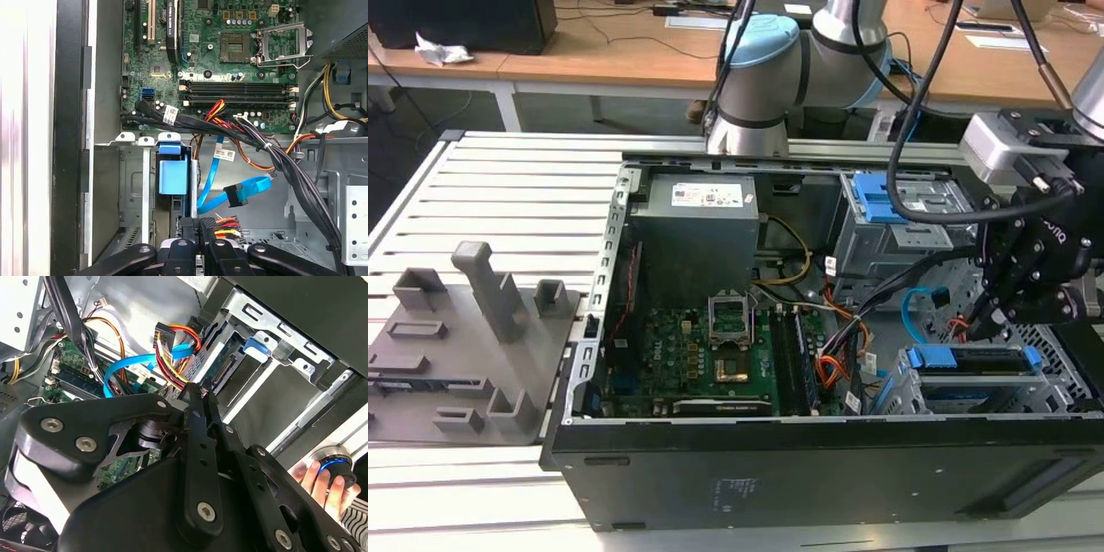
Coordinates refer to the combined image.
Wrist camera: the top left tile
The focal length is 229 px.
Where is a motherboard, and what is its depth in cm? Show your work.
Pixel: (230, 57)
Endpoints: (122, 66), (295, 66)
Size in pixels = 295 − 122 = 173 px
Physical size ≈ 24.2 cm
Depth = focal length × physical size / size in pixels = 229 × 24.2 / 173 = 32.0 cm
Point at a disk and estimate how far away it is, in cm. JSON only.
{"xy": [172, 175], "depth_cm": 17.6}
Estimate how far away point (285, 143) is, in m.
0.32
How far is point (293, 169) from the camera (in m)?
0.23
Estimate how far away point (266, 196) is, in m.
0.33
